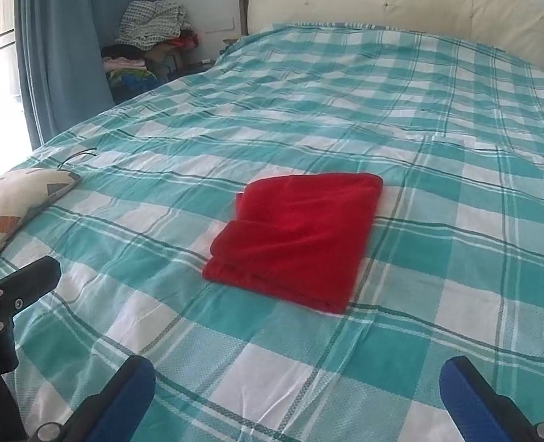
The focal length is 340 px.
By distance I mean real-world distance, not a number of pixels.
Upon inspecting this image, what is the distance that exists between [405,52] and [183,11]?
1.608 m

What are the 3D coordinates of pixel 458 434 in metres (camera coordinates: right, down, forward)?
(0.158, 0.178, 0.214)

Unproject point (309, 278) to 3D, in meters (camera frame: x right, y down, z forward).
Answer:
(0.043, 0.066, 0.385)

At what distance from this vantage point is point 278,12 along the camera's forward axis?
5.385 feet

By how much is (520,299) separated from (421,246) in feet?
0.492

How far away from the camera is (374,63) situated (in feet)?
4.214

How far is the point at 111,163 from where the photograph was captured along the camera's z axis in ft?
2.584

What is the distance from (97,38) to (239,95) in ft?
4.343

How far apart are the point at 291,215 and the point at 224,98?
80.7 cm

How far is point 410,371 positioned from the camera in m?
0.278

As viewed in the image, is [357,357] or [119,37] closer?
[357,357]

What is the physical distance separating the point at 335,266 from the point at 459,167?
1.224 feet

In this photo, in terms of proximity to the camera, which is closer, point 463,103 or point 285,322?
point 285,322

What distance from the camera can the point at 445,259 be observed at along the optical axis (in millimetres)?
392

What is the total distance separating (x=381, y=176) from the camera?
0.557 meters

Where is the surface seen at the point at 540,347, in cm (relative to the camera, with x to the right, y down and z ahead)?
(29.4, 13.0, 26.6)

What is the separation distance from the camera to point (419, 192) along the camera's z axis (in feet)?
1.672

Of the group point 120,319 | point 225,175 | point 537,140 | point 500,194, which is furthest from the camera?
point 537,140

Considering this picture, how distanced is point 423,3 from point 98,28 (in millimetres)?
1943

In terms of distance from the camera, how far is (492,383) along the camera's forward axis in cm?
24.6

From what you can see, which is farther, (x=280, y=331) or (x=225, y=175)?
(x=225, y=175)

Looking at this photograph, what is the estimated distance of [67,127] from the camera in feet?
5.535

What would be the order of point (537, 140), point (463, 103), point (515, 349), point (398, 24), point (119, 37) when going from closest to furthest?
point (515, 349), point (537, 140), point (463, 103), point (398, 24), point (119, 37)
